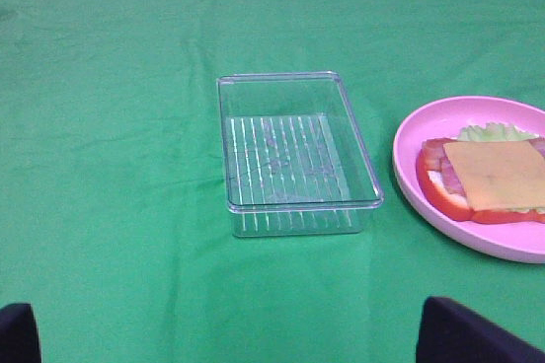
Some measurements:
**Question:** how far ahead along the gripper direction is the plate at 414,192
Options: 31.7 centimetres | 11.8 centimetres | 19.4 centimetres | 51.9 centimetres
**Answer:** 31.7 centimetres

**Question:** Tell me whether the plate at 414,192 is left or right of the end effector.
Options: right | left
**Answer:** right

